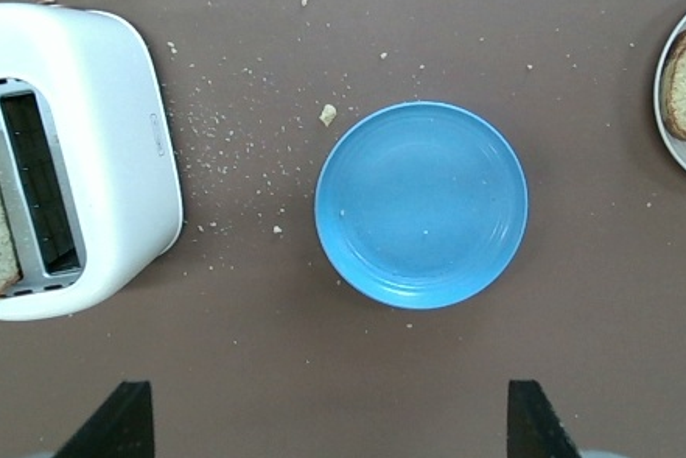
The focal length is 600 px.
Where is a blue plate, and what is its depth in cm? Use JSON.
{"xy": [422, 190], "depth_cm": 57.5}
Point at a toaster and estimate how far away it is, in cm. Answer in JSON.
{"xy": [56, 81], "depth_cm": 40.0}
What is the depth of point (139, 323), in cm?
59.9
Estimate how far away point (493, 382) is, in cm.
61.8
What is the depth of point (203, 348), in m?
0.60
